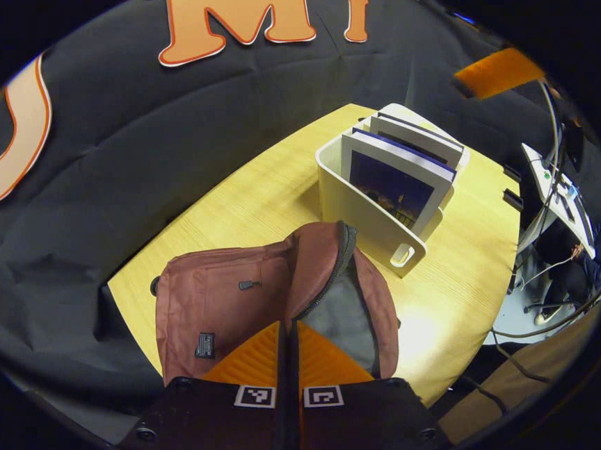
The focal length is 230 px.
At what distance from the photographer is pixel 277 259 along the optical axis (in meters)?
0.368

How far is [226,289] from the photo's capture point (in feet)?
1.090

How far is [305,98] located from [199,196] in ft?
1.434

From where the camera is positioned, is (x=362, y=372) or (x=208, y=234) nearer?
(x=362, y=372)

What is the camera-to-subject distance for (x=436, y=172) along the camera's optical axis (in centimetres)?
23.8

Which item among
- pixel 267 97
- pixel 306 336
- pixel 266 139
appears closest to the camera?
pixel 306 336

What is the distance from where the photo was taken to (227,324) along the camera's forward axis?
0.299 metres

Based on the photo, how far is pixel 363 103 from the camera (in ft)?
2.828

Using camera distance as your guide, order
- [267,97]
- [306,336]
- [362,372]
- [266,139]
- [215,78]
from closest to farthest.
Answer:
[362,372], [306,336], [215,78], [267,97], [266,139]

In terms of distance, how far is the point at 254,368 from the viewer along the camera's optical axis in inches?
3.25

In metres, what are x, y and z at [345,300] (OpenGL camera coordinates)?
(0.065, -0.120, -0.294)

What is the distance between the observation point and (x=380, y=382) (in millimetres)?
64

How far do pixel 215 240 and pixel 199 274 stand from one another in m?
0.142

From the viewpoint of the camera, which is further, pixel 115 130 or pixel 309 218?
pixel 309 218

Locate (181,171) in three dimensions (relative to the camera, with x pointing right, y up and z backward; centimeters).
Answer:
(-24.5, 13.2, -40.4)

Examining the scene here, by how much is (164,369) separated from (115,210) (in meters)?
0.341

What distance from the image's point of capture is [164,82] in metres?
0.237

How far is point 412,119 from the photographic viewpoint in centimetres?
45.8

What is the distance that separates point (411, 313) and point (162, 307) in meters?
0.446

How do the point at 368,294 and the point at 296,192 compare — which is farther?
the point at 296,192

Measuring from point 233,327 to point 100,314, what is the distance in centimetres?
37.5

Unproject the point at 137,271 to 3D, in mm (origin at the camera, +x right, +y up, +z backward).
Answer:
(-382, -122, -410)

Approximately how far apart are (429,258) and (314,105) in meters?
0.596
